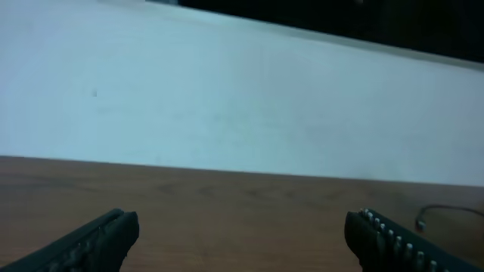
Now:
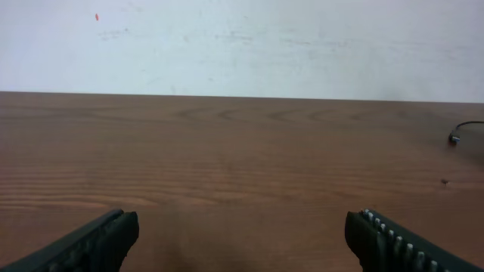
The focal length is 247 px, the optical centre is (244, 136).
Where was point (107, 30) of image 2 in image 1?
[102, 104]
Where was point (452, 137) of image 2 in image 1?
[418, 222]
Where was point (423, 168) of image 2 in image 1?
hidden
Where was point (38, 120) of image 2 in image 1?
[15, 188]
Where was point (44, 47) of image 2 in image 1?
[38, 115]
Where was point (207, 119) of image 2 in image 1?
[187, 194]
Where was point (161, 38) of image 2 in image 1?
[152, 114]
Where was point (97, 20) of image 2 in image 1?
[94, 95]
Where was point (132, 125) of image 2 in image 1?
[112, 197]
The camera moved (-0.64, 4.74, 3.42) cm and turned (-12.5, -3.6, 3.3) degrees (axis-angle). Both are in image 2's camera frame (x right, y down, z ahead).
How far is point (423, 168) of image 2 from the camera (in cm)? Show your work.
Same point in image 1: hidden, so can't triangulate
Depth ≈ 42.1 cm
